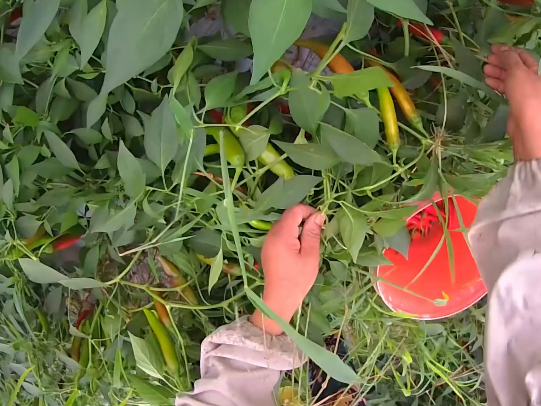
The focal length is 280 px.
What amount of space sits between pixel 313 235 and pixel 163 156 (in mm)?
193

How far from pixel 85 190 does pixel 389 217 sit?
42.9 cm

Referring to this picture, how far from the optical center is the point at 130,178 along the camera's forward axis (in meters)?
0.255

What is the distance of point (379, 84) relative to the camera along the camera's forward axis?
0.304 metres

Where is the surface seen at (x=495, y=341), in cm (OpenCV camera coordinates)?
(20.1, 12.0, 17.2)

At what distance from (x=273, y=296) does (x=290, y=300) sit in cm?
2.3

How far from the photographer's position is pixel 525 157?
19.2 cm

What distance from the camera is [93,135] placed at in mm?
321

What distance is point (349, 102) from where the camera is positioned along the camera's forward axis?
33.3 cm

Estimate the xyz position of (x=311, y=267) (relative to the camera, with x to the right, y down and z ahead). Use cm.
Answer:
(4.8, 7.5, 32.5)

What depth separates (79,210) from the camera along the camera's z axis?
0.424m

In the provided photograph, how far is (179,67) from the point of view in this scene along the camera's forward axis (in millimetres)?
264

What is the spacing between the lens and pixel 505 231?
200mm

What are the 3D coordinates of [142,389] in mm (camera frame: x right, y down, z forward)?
(-214, 281, 342)

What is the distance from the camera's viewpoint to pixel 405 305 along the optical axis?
0.538 m
